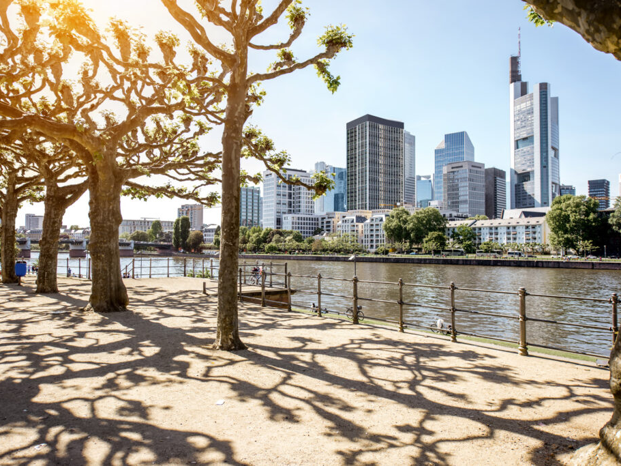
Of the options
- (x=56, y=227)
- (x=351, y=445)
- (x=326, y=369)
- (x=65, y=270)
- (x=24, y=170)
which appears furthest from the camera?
(x=65, y=270)

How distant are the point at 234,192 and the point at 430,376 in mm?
4622

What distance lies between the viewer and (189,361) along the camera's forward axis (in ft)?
21.7

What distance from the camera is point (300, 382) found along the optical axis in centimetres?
568

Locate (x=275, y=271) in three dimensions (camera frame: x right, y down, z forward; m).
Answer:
(-5.96, 6.48, 66.03)

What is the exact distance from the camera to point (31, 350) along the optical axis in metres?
7.04

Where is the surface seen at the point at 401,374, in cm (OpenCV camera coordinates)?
(141, 221, 611)

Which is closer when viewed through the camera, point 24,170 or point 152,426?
point 152,426

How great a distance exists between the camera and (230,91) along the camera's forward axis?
753cm

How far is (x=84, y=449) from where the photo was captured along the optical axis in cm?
360

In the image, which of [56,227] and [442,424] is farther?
[56,227]

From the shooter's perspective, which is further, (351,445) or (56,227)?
(56,227)

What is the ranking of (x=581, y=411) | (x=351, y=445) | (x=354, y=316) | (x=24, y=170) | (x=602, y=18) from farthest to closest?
(x=24, y=170)
(x=354, y=316)
(x=581, y=411)
(x=351, y=445)
(x=602, y=18)

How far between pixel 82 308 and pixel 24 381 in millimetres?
7149

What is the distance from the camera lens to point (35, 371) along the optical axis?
19.1ft

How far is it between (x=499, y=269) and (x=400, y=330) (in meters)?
65.7

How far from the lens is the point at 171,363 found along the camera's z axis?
6461mm

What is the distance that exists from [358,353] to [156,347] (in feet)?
12.8

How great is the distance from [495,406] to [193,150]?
1424 centimetres

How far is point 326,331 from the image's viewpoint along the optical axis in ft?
30.9

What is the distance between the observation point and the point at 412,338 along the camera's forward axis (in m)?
8.83

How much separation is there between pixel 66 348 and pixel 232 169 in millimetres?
4588

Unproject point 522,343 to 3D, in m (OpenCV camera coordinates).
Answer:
(3.99, 2.08, 7.47)
